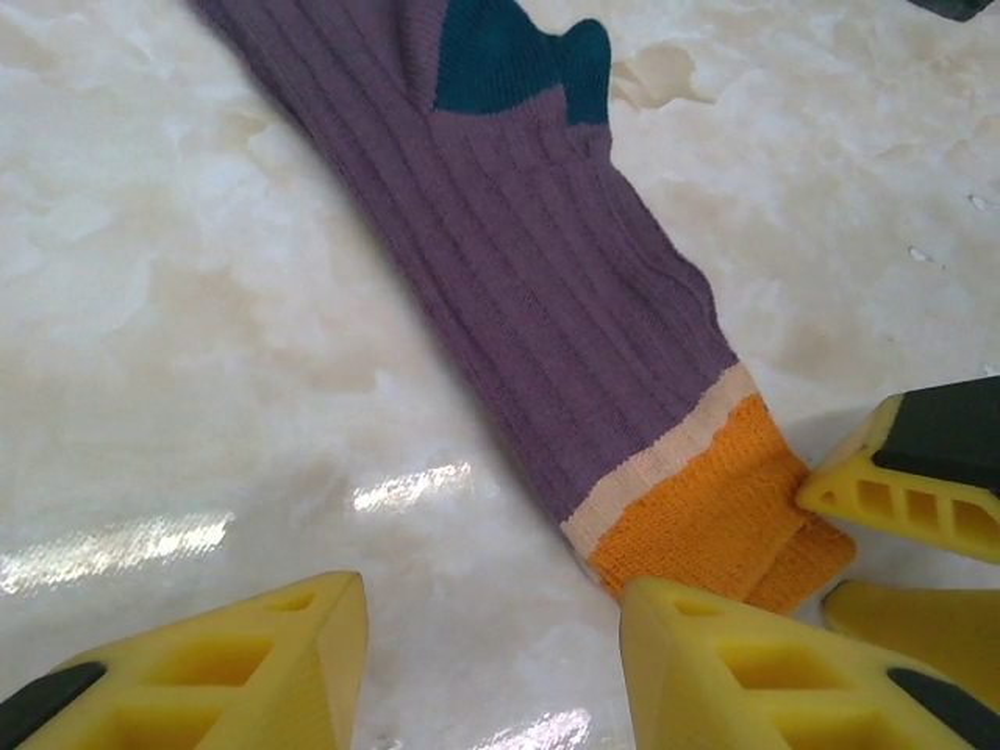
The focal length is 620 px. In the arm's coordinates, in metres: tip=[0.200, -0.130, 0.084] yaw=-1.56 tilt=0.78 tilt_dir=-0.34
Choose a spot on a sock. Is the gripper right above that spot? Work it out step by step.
Sock: pixel (460, 117)
Spot straight below the gripper: (404, 580)
Error right in the picture: about 0.007 m
Error up in the picture: about 0.132 m
Picture right, in the arm's axes = (cos(yaw), sin(yaw)) = (cos(-1.56), sin(-1.56)) = (0.011, -1.000)
Picture up, in the arm's axes = (-sin(yaw), cos(yaw)) = (1.000, 0.011)
Move = error right * picture right + error up * picture up = 0.007 * (0.011, -1.000) + 0.132 * (1.000, 0.011) = (0.132, -0.006) m
New position = tip + move = (0.200, -0.130) + (0.132, -0.006) = (0.332, -0.136) m
Distance to move = sqrt(0.132^2 + (-0.006)^2) = 0.132 m
Lined up (within 0.02 m)? 0.132 >= 0.02, so no
